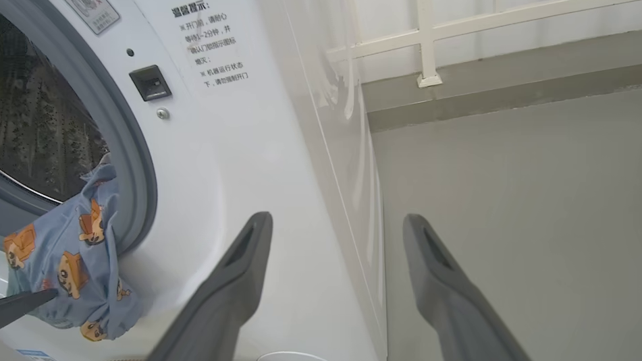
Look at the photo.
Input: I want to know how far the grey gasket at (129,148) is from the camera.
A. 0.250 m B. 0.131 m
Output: A.
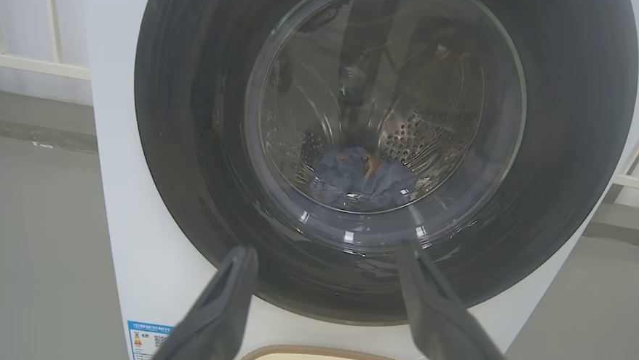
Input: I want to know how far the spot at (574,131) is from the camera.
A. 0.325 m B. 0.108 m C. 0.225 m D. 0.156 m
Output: A.
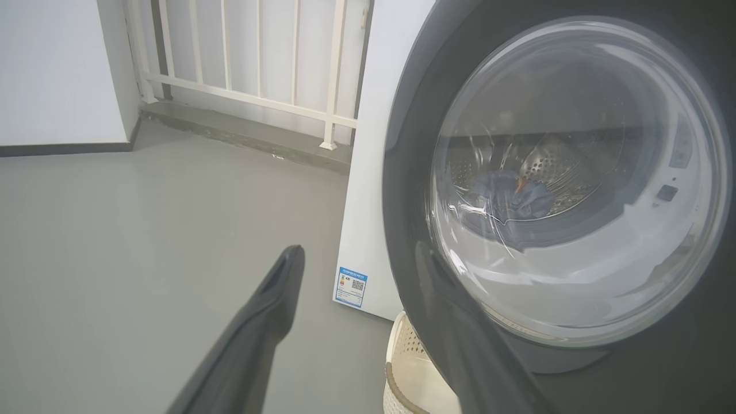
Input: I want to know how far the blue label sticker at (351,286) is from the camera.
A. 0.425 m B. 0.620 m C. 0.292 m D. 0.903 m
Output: B.
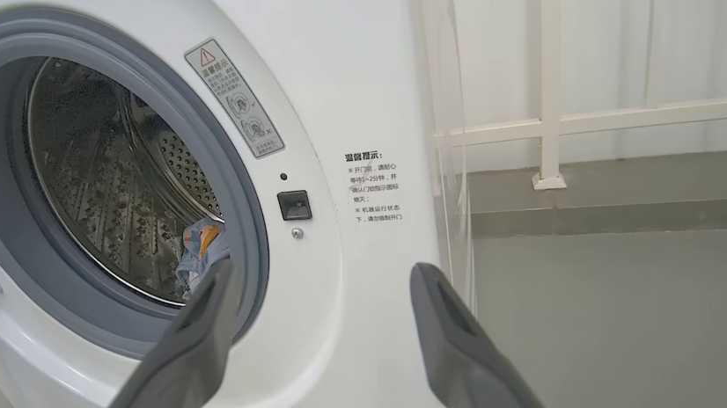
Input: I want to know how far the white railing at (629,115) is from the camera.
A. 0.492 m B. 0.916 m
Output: B.
